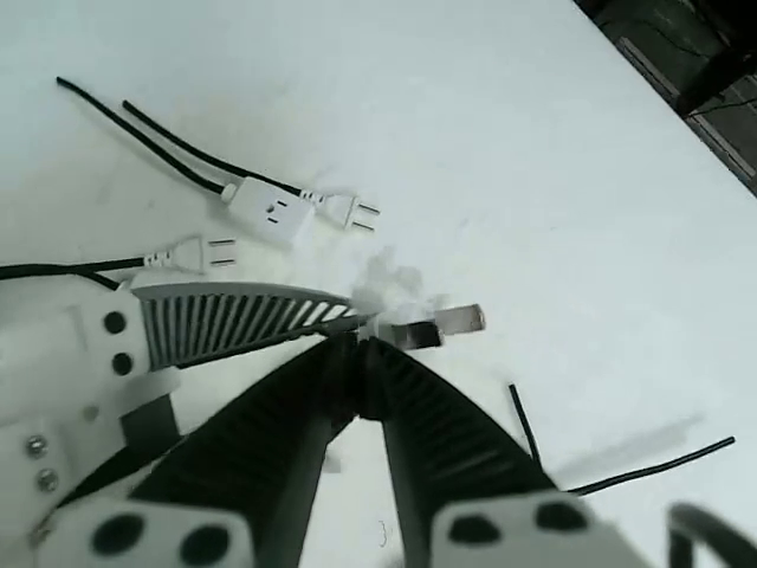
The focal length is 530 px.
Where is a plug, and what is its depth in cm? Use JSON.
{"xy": [266, 212], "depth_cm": 32.6}
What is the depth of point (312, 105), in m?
0.37
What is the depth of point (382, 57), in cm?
38.3
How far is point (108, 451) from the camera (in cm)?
14.6
